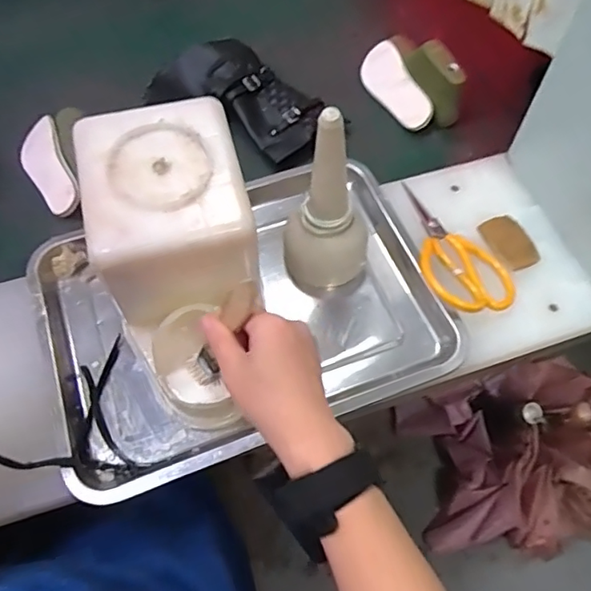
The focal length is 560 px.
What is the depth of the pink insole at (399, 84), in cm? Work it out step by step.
Opposite edges: (384, 39), (413, 132)
Real span ≈ 13.6 cm
Span in pixels = sqrt((413 - 384)^2 + (132 - 39)^2) = 97 px
Depth = focal length * real span / span in pixels = 560 * 13.6 / 97 = 78.5 cm
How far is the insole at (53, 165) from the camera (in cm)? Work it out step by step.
Opposite edges: (35, 123), (70, 215)
Real span ≈ 12.3 cm
Span in pixels = sqrt((70 - 35)^2 + (215 - 123)^2) = 98 px
Depth = focal length * real span / span in pixels = 560 * 12.3 / 98 = 70.3 cm
